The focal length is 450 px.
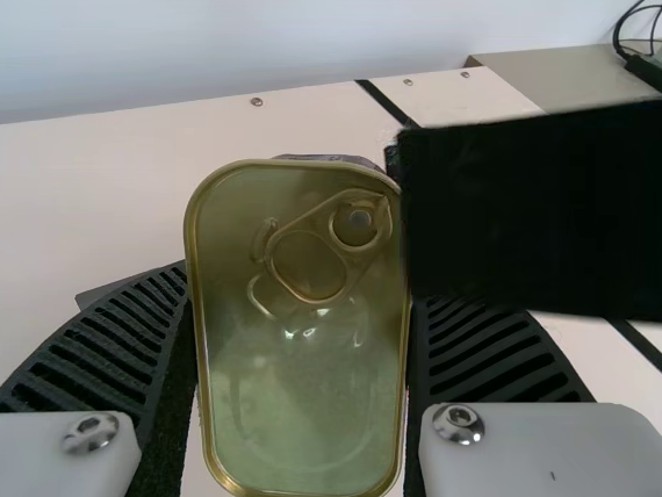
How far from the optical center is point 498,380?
82 mm

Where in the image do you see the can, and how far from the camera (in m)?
(303,432), 0.114 m

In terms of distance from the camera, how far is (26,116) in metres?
0.453

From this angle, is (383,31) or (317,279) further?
(383,31)

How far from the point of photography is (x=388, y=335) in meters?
0.108

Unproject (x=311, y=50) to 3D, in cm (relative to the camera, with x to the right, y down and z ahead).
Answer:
(-2.6, -26.7, 60.9)

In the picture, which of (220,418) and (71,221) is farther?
(71,221)

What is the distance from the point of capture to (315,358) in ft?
0.365

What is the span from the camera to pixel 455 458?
6.1cm

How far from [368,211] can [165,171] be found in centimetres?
36.1

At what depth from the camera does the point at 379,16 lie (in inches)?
24.98

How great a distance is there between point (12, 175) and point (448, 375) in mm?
410

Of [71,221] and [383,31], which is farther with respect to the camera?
[383,31]

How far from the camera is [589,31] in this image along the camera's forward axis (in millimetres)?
1041

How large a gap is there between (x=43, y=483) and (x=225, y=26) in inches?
21.28

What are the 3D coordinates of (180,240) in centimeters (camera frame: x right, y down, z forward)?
(-12.4, -0.6, 37.5)

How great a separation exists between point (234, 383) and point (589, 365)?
40.2 cm

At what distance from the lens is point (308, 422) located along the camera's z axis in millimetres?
114
